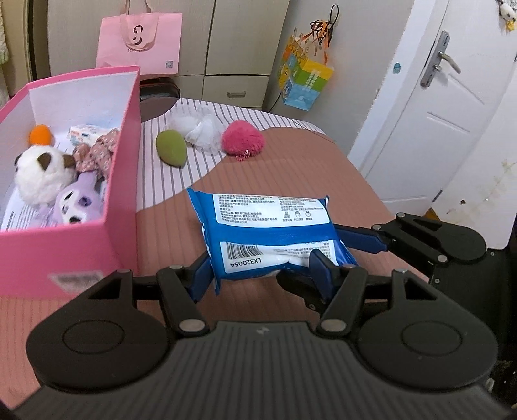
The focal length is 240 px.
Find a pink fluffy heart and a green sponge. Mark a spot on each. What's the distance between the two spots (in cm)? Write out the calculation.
Pink fluffy heart: pixel (242, 145), depth ≈ 33.8 cm
Green sponge: pixel (171, 151), depth ≈ 29.5 cm
Offset across the image ≈ 9.2 cm
Depth offset = 33.8 − 29.5 = 4.3 cm
Distance = √(offset across the image² + depth offset²) = √(9.2² + 4.3²) = 10.2 cm
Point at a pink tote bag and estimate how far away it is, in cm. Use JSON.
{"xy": [140, 42], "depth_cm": 64.3}
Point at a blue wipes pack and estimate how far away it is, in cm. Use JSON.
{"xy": [268, 233], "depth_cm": 16.2}
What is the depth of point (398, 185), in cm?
99.8
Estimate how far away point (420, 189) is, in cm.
111.2
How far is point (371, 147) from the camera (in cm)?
76.0
